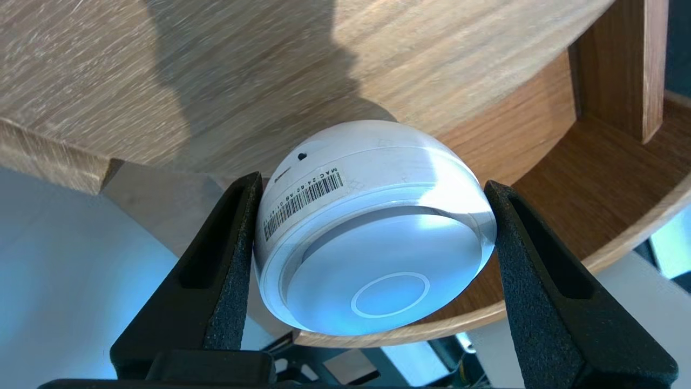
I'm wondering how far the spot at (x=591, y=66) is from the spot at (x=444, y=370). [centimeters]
Roughly 36.3 centimeters
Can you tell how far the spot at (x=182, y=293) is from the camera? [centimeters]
Roughly 7.7 centimeters
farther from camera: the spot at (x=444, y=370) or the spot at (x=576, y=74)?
The spot at (x=444, y=370)
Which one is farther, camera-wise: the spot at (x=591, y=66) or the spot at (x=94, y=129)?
The spot at (x=591, y=66)
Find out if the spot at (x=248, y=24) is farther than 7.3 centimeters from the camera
Yes
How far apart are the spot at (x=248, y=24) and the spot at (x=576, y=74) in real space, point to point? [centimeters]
Roughly 27.0 centimeters
